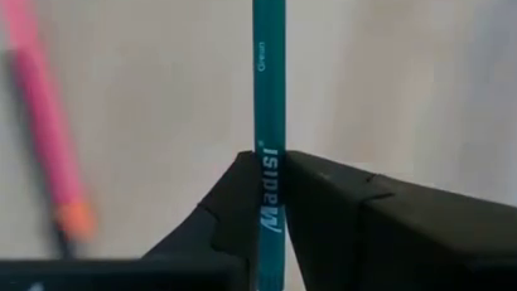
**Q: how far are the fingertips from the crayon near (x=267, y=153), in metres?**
approx. 0.011 metres

